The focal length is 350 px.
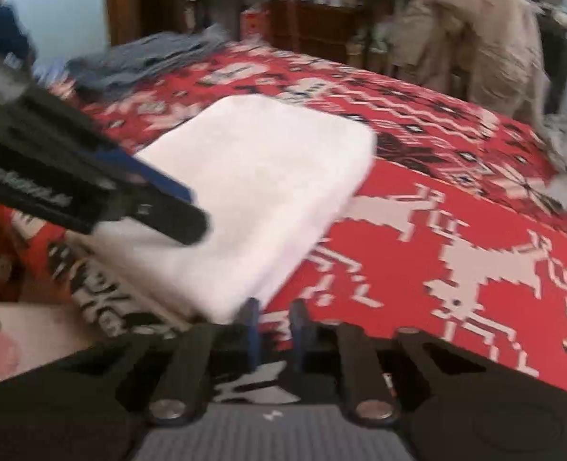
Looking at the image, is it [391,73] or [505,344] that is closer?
[505,344]

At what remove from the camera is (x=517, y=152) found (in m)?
0.380

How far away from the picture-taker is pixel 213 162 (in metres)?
0.225

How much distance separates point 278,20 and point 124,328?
2003 mm

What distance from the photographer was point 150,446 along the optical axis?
4.5cm

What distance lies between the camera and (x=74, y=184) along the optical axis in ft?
0.307

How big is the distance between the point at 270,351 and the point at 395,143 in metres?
0.275

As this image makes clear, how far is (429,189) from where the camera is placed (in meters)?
0.296

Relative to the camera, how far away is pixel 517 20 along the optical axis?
72.7 centimetres

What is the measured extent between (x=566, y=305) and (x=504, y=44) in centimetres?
93.1

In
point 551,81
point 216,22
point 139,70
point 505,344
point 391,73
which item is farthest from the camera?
point 216,22

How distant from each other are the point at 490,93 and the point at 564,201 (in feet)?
2.657

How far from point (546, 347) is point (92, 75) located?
617 millimetres

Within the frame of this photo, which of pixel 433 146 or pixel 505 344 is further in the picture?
pixel 433 146

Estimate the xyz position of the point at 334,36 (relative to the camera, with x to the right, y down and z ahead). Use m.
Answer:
(0.280, -1.024, 1.658)

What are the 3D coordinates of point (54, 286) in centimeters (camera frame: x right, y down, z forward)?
(-15.8, 4.0, 20.5)

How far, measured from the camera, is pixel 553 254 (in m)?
0.239

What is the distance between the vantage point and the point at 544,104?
3.849ft

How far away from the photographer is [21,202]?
0.083 m

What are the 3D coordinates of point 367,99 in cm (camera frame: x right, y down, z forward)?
(11.8, -18.2, 45.9)

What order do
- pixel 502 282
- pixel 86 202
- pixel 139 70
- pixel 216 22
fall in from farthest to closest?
1. pixel 216 22
2. pixel 139 70
3. pixel 502 282
4. pixel 86 202

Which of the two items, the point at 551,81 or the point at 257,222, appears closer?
the point at 257,222

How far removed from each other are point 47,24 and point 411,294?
1.889 metres
